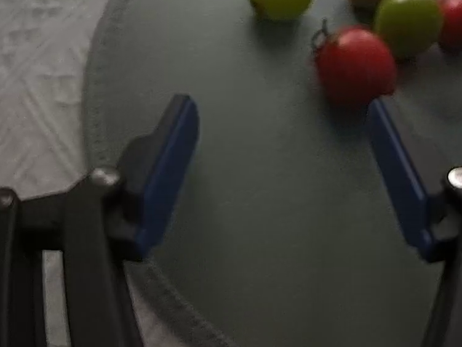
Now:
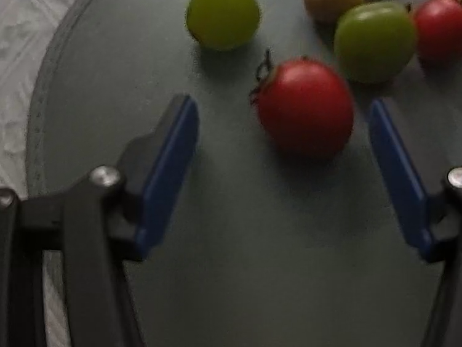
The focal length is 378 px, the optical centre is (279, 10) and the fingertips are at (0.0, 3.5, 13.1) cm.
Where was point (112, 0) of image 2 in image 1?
out of view
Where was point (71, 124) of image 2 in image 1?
[132, 78]
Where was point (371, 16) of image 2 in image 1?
out of view
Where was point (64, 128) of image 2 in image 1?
[125, 82]
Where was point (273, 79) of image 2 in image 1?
[333, 42]
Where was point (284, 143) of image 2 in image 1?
[340, 98]
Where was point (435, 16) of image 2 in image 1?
[454, 8]
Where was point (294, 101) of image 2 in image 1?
[352, 60]
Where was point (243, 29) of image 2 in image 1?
[301, 3]
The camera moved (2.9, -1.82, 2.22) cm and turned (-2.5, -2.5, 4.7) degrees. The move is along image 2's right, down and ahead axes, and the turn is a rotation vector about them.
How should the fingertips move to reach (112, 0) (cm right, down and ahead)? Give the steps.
In image 1: out of view, so can't triangulate
Depth by eye: about 16.7 cm
Right of the camera: about -7.9 cm
Down from the camera: about -0.5 cm
Offset = (right, down, depth) - fingertips = (-7.9, -0.5, 16.7) - (0.0, 3.5, 13.1) = (-7.9, -4.0, 3.6) cm
Between the fingers? no
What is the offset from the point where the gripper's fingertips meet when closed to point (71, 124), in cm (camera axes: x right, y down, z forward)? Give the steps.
In image 1: (132, 78)
Lens distortion: too large to triangulate
Depth by eye: about 12.5 cm
Right of the camera: about -8.0 cm
Down from the camera: about 4.4 cm
Offset = (right, down, depth) - fingertips = (-8.0, 4.4, 12.5) - (0.0, 3.5, 13.1) = (-8.0, 0.9, -0.6) cm
Between the fingers? no
